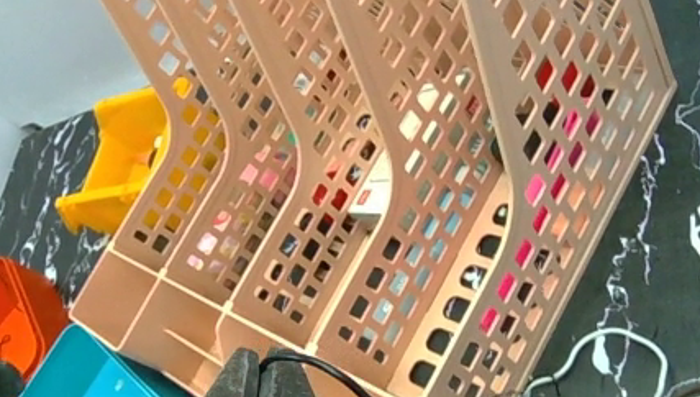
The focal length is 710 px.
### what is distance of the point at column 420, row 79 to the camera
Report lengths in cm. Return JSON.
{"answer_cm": 41.6}

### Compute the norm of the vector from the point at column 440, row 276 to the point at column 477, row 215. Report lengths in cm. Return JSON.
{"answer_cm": 5.0}

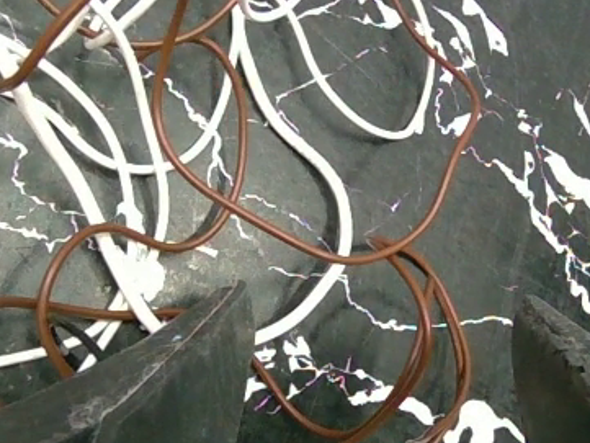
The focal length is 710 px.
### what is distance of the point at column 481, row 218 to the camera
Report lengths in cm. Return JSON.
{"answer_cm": 19.7}

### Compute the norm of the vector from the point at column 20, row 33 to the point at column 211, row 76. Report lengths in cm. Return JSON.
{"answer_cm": 3.9}

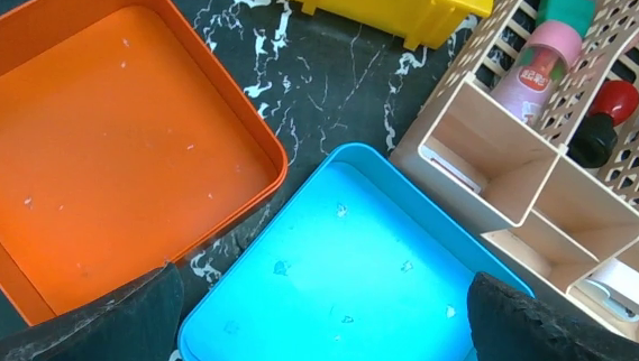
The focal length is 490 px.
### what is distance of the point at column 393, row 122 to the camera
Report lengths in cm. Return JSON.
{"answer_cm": 40.1}

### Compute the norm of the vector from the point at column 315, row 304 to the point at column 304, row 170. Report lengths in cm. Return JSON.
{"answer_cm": 10.2}

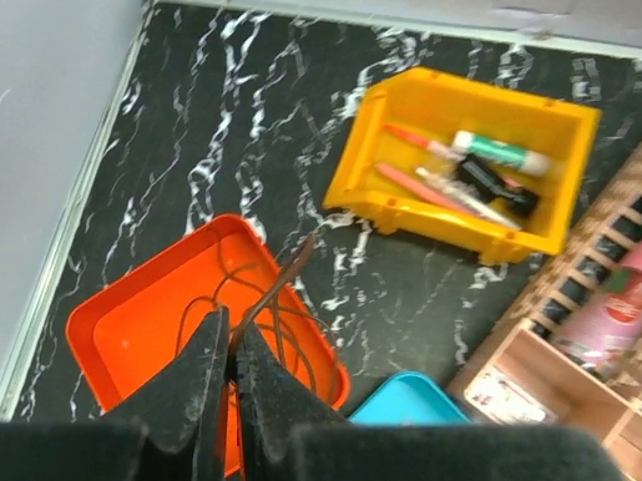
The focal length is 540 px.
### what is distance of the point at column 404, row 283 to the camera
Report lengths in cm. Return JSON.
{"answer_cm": 48.8}

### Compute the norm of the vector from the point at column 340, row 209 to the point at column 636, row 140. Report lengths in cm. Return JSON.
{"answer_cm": 26.0}

